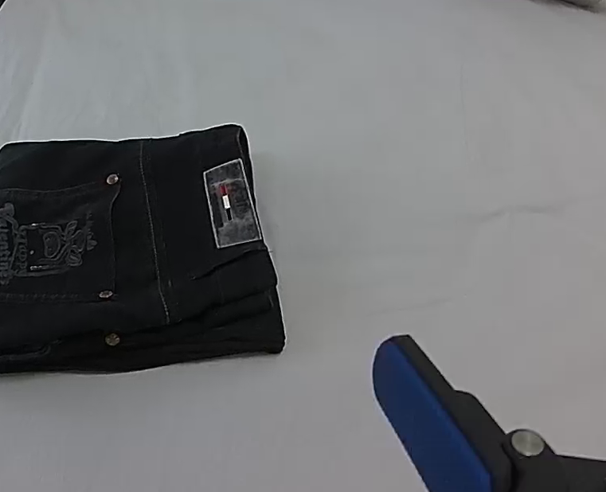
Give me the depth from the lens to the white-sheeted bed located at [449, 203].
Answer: approximately 18.9 in
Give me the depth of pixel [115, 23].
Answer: approximately 27.0 in
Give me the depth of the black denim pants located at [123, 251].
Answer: approximately 14.4 in
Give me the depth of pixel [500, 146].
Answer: approximately 22.0 in
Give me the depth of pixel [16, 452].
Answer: approximately 10.5 in
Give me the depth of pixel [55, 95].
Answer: approximately 21.1 in
